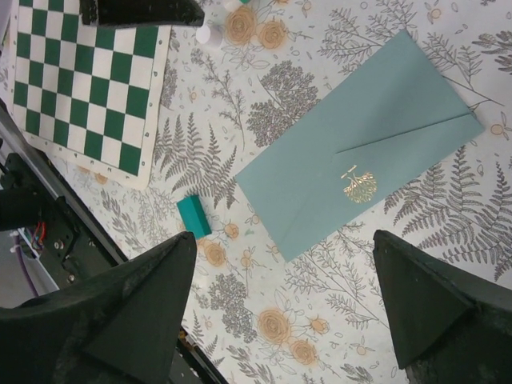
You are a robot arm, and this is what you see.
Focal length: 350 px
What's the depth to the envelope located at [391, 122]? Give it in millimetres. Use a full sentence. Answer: The camera is separated from the envelope located at [391, 122] by 307 mm.
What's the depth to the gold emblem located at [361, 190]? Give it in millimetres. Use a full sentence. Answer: The camera is separated from the gold emblem located at [361, 190] by 325 mm.
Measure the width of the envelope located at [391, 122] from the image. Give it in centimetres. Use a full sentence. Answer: The true width of the envelope located at [391, 122] is 11.0 cm.
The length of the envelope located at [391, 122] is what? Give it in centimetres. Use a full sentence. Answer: In real life, the envelope located at [391, 122] is about 22.0 cm long.
